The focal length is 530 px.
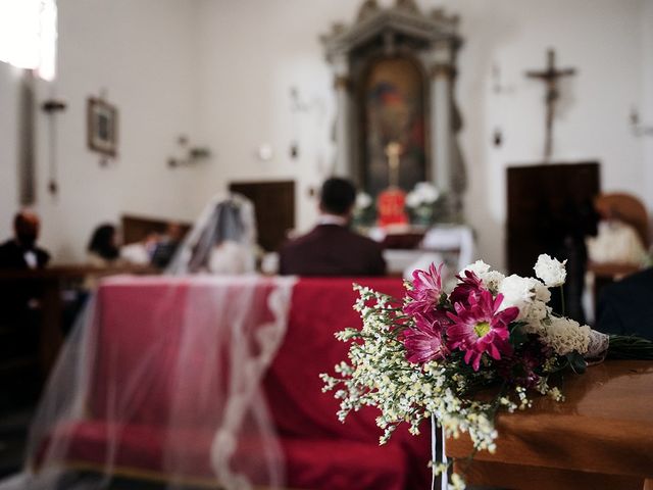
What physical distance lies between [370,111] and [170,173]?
3.23 meters

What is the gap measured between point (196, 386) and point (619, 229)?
581 centimetres

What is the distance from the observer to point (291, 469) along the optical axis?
85.0 inches

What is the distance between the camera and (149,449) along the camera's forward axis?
2.31 m

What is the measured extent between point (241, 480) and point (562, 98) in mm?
7133

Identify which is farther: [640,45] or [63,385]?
[640,45]

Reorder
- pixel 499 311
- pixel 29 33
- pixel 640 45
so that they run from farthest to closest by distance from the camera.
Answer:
pixel 640 45
pixel 29 33
pixel 499 311

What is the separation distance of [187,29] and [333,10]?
2401 millimetres

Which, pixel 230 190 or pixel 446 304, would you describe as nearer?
pixel 446 304

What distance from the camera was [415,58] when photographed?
802 centimetres

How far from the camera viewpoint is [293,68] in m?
8.62

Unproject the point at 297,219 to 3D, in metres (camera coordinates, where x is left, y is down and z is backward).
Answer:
(0.47, -0.40, -8.55)

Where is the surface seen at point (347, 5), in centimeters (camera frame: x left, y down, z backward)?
(-33, -378, -842)

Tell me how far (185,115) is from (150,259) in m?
3.46

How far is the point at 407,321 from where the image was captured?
3.18 feet

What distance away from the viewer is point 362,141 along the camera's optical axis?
8.16 meters

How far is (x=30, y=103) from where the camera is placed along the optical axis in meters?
4.31

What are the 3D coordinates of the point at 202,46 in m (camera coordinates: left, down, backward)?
(2.10, -3.37, -9.05)

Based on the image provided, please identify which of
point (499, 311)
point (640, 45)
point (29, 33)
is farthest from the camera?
point (640, 45)

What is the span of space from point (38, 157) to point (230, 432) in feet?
11.9

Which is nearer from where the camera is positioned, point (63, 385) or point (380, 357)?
point (380, 357)

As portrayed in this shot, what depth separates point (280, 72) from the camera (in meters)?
8.70

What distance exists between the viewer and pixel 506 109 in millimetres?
7699
